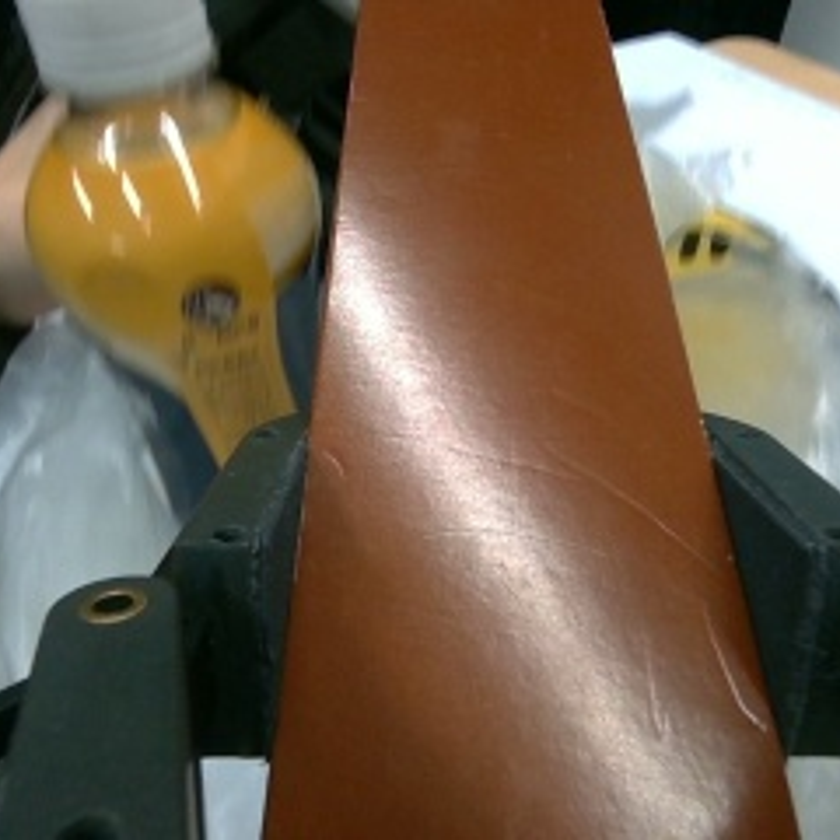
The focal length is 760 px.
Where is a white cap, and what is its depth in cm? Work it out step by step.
Location: (113, 47)
Opposite edges: (33, 50), (215, 50)
Span in the image = 215 - 33 = 182 px
Real span ~ 3.0 cm
Depth = focal length * real span / span in the image = 760 * 3.0 / 182 = 12.5 cm
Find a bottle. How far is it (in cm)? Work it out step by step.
Location: (173, 197)
Opposite edges: (30, 235), (316, 226)
Span in the image = sqrt((316 - 30)**2 + (235 - 226)**2) = 286 px
Real span ~ 5.3 cm
Depth = focal length * real span / span in the image = 760 * 5.3 / 286 = 14.1 cm
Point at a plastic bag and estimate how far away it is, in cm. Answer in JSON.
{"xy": [96, 467], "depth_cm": 25.8}
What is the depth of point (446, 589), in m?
0.081
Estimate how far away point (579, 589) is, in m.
0.081
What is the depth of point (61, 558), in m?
0.235
